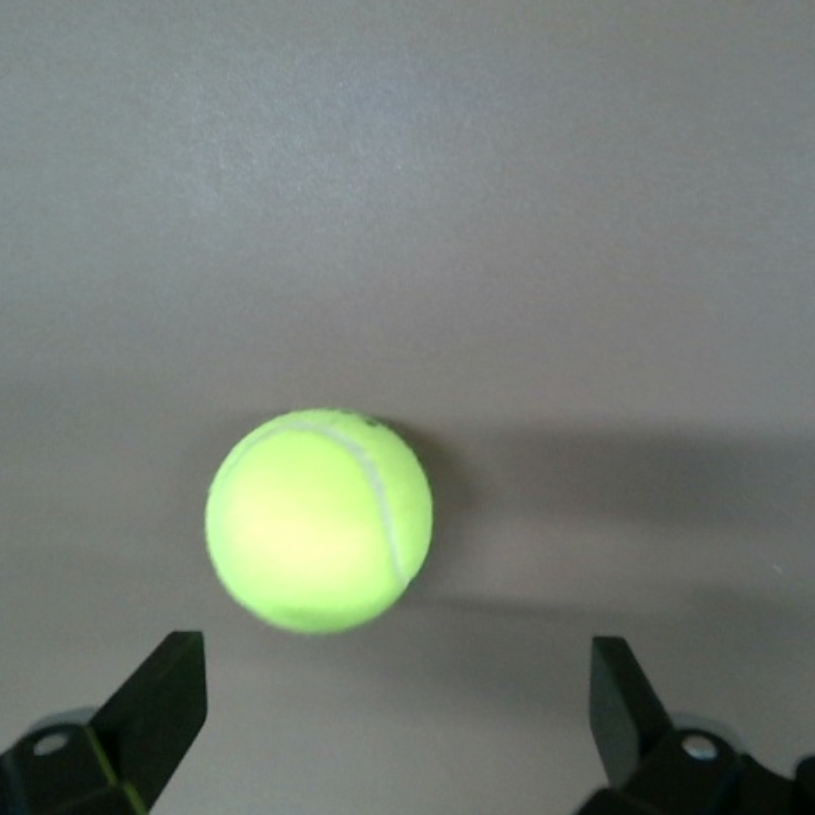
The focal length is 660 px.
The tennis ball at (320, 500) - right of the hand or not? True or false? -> False.
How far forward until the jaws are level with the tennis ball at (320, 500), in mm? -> 23 millimetres.
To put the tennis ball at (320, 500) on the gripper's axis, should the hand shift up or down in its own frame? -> Up.
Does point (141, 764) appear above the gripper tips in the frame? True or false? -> False.
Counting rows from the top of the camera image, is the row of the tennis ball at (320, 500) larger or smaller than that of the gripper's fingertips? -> Smaller.
